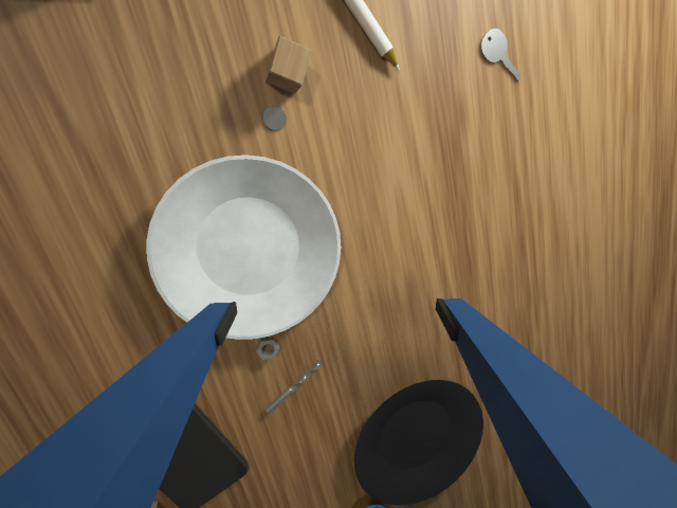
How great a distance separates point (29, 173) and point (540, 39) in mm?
469

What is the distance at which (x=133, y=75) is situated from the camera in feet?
0.89

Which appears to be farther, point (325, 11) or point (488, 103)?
point (488, 103)

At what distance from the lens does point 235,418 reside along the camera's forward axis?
361 millimetres

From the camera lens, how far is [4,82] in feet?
0.83

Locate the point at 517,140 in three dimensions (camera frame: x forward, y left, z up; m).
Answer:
(0.379, -0.189, 0.120)

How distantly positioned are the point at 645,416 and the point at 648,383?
0.06 meters

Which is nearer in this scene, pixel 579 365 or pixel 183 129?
pixel 183 129

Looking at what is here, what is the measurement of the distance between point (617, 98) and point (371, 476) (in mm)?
509

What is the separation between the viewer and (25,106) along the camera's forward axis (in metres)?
0.26

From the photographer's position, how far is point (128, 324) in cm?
31.2

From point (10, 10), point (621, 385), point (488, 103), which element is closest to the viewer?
point (10, 10)

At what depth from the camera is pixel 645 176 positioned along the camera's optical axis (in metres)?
0.44

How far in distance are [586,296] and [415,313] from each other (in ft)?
0.80

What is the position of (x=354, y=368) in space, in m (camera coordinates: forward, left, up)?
(0.387, -0.018, -0.124)

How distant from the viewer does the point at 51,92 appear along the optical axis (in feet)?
0.86

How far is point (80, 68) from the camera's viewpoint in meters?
0.26
